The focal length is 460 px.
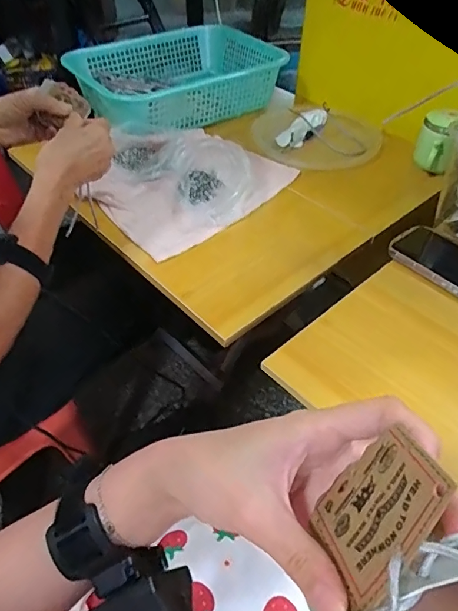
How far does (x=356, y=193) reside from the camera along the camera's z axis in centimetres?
77.2

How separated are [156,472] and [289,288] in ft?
1.284

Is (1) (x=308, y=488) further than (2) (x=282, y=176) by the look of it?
No

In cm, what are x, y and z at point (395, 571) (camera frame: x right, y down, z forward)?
(6.1, 9.8, 16.7)

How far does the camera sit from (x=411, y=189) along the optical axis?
772 mm

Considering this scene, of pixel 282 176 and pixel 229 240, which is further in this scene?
pixel 282 176

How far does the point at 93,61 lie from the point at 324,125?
49.3 centimetres

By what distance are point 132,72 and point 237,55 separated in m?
0.252

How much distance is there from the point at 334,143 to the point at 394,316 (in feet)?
1.586

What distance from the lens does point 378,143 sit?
34.31 inches

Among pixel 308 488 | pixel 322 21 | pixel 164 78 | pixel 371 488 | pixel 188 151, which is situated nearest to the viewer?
pixel 371 488

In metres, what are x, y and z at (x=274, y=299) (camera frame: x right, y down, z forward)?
(0.058, -0.008, 0.589)

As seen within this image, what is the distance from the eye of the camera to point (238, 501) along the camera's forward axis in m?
0.206

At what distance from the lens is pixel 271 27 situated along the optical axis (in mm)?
1772

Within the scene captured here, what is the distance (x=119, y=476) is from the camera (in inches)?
10.20

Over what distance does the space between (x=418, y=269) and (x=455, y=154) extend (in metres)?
0.144

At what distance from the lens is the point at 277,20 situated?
68.91 inches

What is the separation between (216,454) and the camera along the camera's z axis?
0.746 ft

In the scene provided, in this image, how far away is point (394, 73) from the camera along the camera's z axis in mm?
923

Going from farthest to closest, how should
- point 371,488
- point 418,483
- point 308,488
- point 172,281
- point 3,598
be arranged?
point 172,281 > point 3,598 > point 308,488 > point 371,488 > point 418,483

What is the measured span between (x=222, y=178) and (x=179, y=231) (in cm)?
14.9

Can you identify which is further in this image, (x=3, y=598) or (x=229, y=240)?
(x=229, y=240)

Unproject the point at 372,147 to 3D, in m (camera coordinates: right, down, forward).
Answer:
(0.273, -0.301, 0.866)
